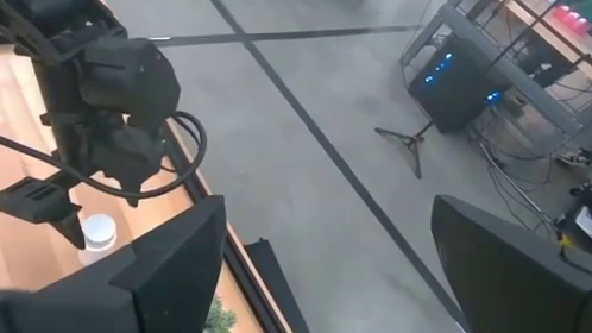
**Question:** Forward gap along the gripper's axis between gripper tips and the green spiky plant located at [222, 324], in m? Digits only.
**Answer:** 0.204

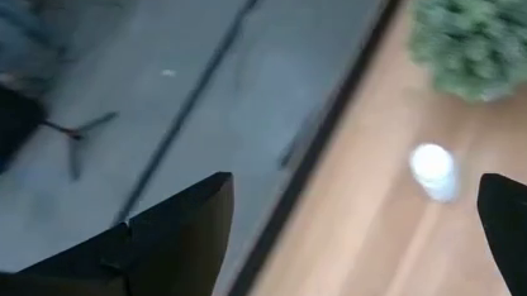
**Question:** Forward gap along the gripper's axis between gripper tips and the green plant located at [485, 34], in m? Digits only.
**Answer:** 0.285

